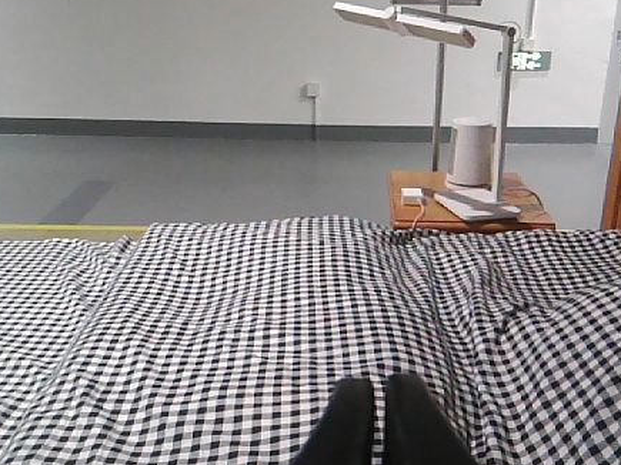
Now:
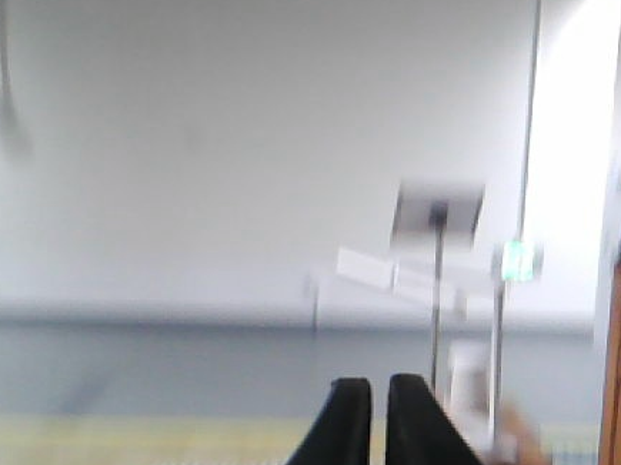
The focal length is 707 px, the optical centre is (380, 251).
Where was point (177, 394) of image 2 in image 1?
[179, 196]
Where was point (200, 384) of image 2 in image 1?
[201, 188]
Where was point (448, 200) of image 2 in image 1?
out of view
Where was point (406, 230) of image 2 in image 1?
out of view
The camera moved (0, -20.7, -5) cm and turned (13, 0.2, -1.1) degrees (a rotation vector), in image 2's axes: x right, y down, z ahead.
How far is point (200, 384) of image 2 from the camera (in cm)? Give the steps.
Match in image 1: (201, 188)
Lens distortion: small
Corrected for the turn = (201, 188) rotated by (-13, -0.2, 1.1) degrees = (197, 346)
Parallax in y = 346 − 384 = -38 px
Pixels from centre = 346 − 251 = 95 px
Depth = (focal length × move down − pixels from centre × move ahead) ÷ parallax = (707 × (-20.7) − 95 × (-5)) ÷ (-38) = (-14634.9 − (-475)) ÷ (-38) = -14159.9 ÷ (-38) = 372.6 cm
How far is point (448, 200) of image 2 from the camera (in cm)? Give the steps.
Match in image 1: out of view, so can't triangulate
Estimated depth ≈ 227.3 cm
